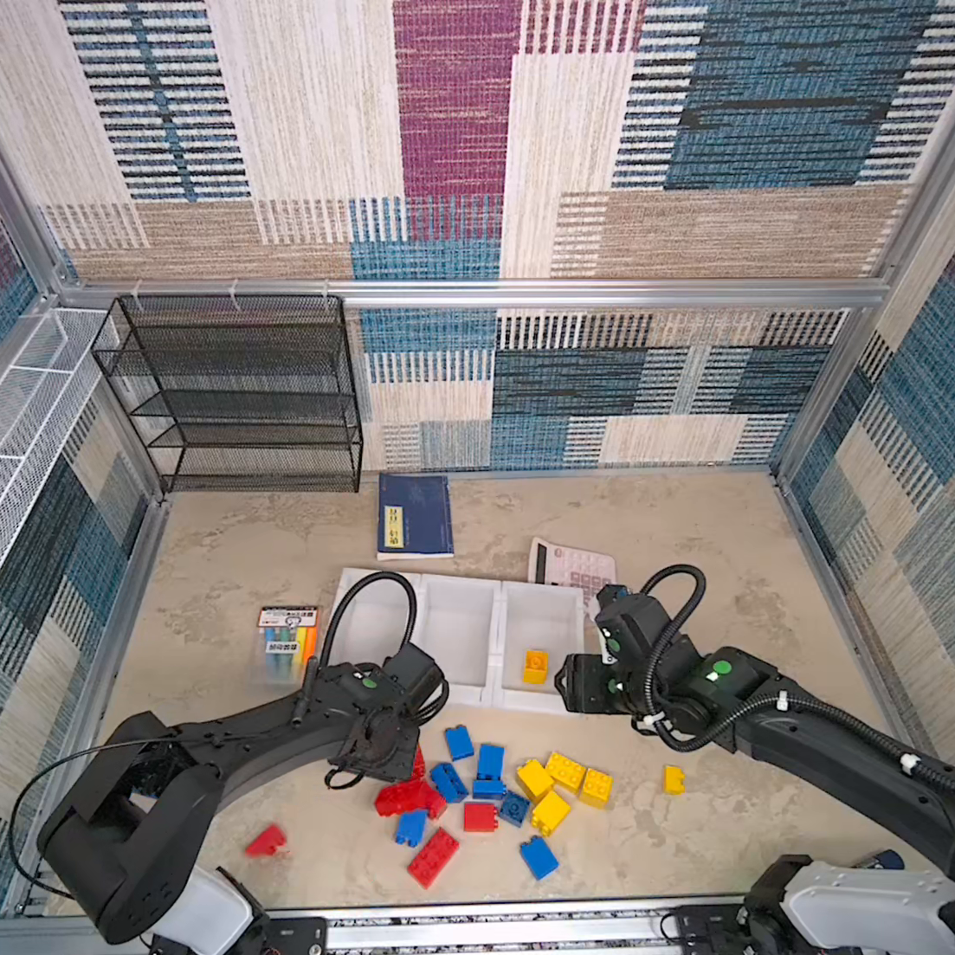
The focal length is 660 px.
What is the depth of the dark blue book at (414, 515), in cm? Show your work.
Edge pixels: (378, 515), (451, 515)
True size: about 12.7 cm
Apparent size = 451 - 378 = 73 px
Distance from the camera = focal length * true size / apparent size = 660 * 12.7 / 73 = 114.8 cm
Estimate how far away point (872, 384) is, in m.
1.012
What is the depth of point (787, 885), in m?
0.654
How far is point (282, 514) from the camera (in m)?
1.183
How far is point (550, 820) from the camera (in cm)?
81.9
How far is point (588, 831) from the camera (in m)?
0.836
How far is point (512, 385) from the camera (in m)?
1.126
